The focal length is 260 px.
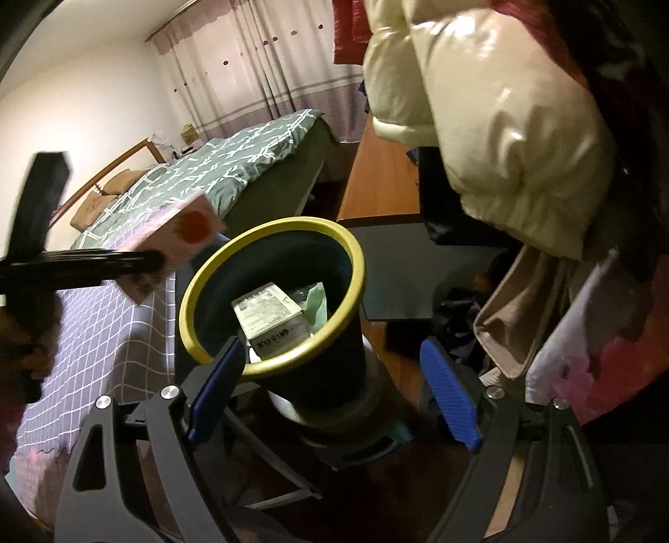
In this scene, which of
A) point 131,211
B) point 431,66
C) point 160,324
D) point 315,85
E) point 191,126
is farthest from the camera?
point 191,126

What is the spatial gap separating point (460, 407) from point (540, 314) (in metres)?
0.14

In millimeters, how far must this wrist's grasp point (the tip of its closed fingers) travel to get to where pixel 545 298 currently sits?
154

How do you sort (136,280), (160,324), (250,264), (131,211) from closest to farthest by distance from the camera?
(136,280)
(160,324)
(250,264)
(131,211)

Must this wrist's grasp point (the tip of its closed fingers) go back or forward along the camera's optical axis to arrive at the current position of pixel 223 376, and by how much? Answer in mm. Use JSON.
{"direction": "back", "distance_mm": 44}

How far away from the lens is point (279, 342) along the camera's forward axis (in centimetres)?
29.1

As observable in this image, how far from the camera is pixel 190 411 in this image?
0.06 metres

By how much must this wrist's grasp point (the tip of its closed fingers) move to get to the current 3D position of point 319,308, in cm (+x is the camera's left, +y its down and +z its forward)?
(1.8, 1.3, 23.6)

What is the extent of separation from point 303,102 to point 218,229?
2782 millimetres

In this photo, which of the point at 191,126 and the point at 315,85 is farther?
the point at 191,126

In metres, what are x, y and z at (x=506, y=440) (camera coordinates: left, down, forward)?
(-0.047, 0.045, 0.046)

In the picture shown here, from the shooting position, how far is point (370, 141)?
0.89 metres

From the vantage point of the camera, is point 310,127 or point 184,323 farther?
point 310,127

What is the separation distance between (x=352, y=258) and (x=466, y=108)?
19.4 centimetres

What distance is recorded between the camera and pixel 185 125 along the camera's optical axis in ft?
8.73

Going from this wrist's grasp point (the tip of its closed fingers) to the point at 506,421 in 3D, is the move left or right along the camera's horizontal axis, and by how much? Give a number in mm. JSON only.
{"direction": "right", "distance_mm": 49}

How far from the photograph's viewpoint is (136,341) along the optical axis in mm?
203

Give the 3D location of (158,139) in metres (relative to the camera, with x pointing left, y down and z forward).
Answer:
(2.176, -1.684, 2.358)

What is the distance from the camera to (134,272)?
162 millimetres

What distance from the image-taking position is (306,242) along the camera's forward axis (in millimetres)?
359

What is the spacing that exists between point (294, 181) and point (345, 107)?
1.62m

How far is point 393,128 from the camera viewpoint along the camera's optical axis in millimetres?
215

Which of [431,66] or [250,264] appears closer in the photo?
[431,66]

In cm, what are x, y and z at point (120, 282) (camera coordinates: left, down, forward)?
(17.3, 0.8, 15.7)

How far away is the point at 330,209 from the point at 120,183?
217.0 centimetres

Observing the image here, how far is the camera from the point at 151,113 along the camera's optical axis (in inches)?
86.11

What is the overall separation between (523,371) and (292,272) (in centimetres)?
33.1
